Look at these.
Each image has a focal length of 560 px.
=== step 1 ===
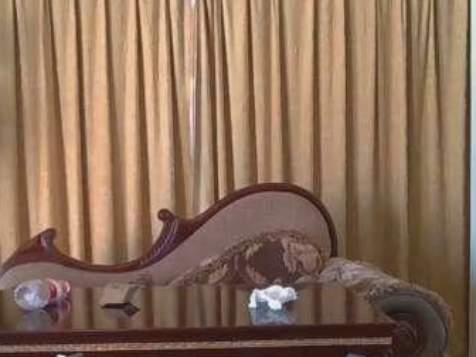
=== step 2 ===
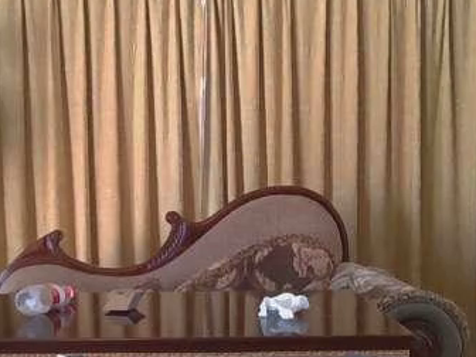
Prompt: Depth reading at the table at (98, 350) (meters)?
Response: 0.97

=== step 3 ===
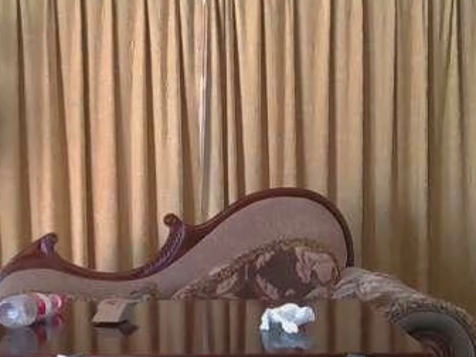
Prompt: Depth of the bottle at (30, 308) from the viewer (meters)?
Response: 1.04

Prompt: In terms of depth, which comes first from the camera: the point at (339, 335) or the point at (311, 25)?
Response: point at (339, 335)

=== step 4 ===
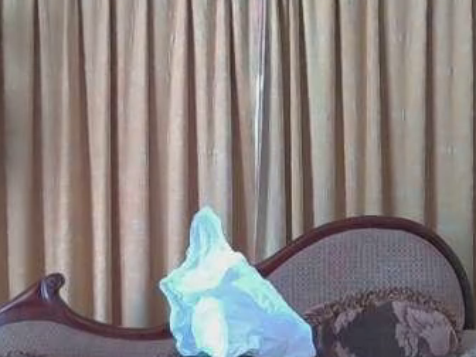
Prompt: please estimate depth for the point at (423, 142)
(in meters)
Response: 2.41

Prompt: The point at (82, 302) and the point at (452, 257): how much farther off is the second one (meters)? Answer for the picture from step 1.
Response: 2.10

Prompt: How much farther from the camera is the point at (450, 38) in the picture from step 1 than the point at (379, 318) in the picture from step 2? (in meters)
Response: 2.25

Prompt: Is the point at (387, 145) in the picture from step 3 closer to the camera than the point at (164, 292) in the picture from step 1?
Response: no

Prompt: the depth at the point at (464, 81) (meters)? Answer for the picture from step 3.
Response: 3.21

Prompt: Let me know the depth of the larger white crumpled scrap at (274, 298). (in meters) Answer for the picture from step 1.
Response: 1.18

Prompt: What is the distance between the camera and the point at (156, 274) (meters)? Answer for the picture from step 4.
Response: 2.34

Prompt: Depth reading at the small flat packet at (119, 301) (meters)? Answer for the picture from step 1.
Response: 1.21

